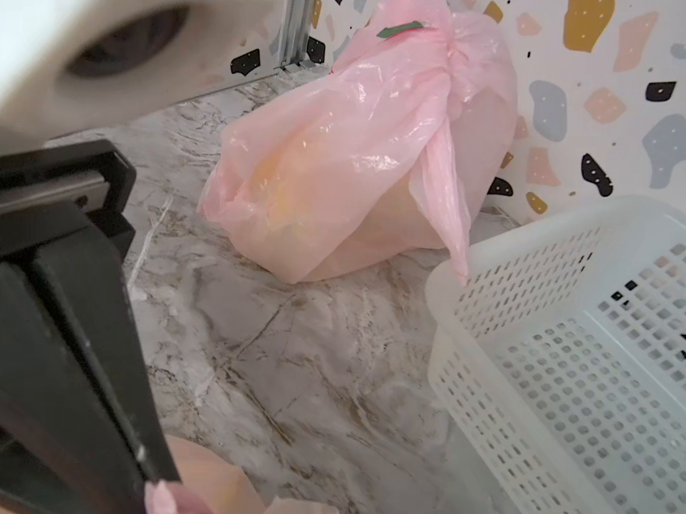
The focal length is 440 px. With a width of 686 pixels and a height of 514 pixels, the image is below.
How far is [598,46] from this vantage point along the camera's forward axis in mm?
493

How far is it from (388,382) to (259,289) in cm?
13.9

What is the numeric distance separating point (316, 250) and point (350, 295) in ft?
0.267

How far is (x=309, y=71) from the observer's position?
707 millimetres

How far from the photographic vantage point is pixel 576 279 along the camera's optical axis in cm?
47.2

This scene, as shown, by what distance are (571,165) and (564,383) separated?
21.9 centimetres

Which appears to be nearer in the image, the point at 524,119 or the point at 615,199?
the point at 615,199

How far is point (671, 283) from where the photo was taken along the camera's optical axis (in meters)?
0.454

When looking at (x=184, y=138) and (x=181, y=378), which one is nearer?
(x=181, y=378)

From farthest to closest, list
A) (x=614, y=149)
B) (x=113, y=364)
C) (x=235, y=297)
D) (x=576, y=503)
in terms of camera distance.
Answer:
(x=614, y=149) → (x=235, y=297) → (x=576, y=503) → (x=113, y=364)

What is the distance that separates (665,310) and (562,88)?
21.7 centimetres

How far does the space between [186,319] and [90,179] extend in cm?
28.2

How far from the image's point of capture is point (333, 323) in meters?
0.414

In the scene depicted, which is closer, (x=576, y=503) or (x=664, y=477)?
(x=576, y=503)

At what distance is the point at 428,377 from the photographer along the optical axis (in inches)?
16.08

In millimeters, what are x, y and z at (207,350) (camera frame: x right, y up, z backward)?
(-117, -75, -359)

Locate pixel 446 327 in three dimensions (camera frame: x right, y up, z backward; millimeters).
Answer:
(63, -44, -313)

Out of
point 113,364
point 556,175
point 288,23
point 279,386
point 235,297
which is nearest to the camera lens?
point 113,364

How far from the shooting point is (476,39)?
0.366 metres

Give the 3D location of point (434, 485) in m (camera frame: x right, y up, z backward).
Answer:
(0.064, -0.161, -0.348)

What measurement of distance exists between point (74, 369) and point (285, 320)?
0.327m

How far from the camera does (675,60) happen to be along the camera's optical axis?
1.514 ft

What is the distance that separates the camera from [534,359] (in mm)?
444
